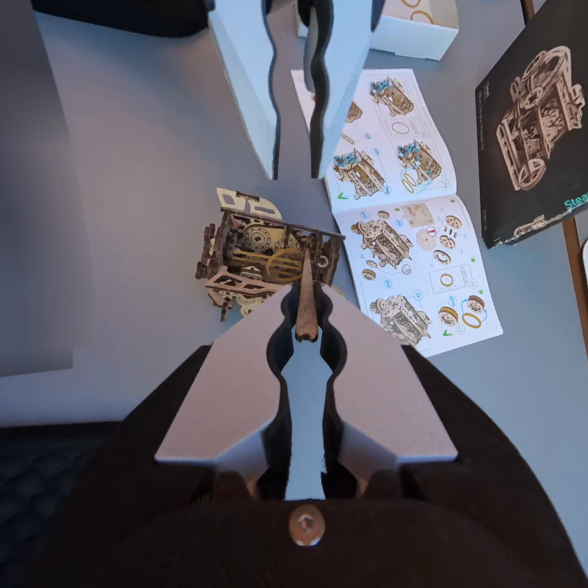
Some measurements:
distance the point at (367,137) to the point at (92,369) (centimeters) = 31.6
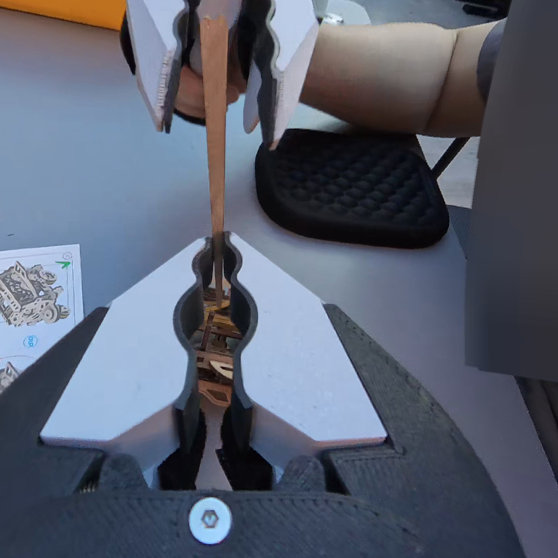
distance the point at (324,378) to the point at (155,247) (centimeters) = 22.4
